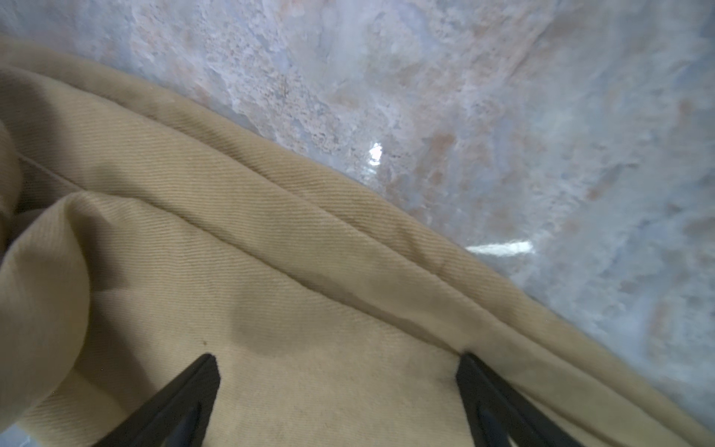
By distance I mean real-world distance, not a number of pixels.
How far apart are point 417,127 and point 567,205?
5.4cm

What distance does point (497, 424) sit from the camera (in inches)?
3.09

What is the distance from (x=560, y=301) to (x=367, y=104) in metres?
0.09

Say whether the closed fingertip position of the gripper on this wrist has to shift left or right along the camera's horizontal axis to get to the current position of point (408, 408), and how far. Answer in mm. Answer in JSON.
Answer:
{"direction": "right", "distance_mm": 26}

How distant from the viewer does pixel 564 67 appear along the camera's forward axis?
75 mm

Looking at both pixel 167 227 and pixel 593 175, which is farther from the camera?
pixel 167 227

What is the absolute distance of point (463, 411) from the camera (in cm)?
9.6

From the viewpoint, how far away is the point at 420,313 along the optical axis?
9.5cm

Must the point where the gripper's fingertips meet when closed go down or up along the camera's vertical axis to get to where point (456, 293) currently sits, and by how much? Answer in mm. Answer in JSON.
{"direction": "up", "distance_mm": 27}

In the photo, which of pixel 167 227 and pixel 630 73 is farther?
pixel 167 227

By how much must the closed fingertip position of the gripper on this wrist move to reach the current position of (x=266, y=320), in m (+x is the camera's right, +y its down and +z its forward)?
(-0.033, -0.012, 0.011)

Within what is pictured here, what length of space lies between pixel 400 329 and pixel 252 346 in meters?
0.07

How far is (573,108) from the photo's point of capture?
0.08 metres

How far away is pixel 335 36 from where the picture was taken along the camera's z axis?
0.09m

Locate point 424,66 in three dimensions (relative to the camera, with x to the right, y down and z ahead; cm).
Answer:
(2.7, -4.9, 8.3)

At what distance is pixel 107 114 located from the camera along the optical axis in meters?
0.11

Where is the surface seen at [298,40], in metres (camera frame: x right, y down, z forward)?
(-0.017, -0.062, 0.091)

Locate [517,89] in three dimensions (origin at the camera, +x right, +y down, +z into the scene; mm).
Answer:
(55, -39, 78)

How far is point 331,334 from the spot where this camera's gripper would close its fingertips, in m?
0.01

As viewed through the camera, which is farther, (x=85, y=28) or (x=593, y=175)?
(x=85, y=28)

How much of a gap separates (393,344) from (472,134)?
0.08 m

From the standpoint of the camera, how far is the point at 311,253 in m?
0.10

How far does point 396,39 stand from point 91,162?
0.14 metres

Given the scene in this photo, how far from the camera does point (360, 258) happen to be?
0.310 feet

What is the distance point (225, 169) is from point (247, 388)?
9.3cm
